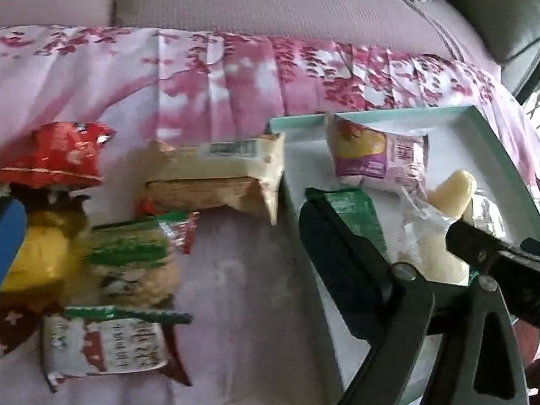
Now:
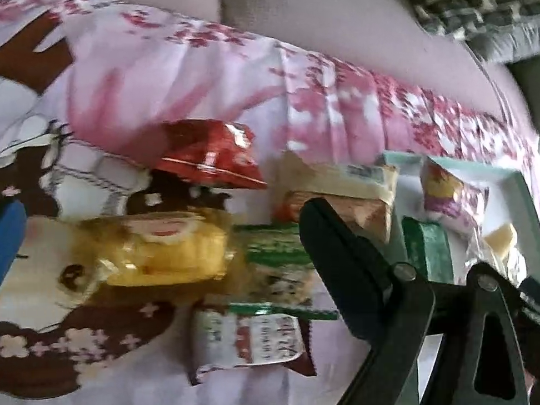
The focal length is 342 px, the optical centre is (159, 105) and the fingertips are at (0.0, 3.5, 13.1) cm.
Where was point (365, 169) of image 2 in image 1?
[235, 144]
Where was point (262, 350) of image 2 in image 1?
[116, 357]
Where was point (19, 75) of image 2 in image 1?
out of view
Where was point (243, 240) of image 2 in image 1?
[88, 241]
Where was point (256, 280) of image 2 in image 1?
[97, 282]
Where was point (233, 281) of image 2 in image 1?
[71, 284]
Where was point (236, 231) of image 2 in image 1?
[92, 232]
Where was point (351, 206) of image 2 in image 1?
[212, 189]
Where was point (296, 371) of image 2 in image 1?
[176, 380]
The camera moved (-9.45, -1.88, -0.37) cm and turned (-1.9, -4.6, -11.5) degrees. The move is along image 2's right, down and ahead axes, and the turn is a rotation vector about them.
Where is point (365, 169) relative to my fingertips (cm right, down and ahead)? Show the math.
Same point in image 1: (235, 144)
Lens distortion: too large to triangulate
Depth by eye ~ 21.9 cm
Right of the camera ~ 15.4 cm
Down from the camera ~ 4.8 cm
Offset = (right, down, depth) - fingertips = (15.4, 4.8, 21.9) - (0.0, 3.5, 13.1) = (15.4, 1.3, 8.8) cm
Between the fingers? no
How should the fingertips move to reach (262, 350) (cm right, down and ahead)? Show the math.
Same point in image 1: (116, 357)
Lens distortion: too large to triangulate
Depth by eye ~ 15.1 cm
Right of the camera ~ 5.8 cm
Down from the camera ~ 13.9 cm
Offset = (right, down, depth) - fingertips = (5.8, 13.9, 15.1) - (0.0, 3.5, 13.1) = (5.8, 10.4, 2.0) cm
Between the fingers? no
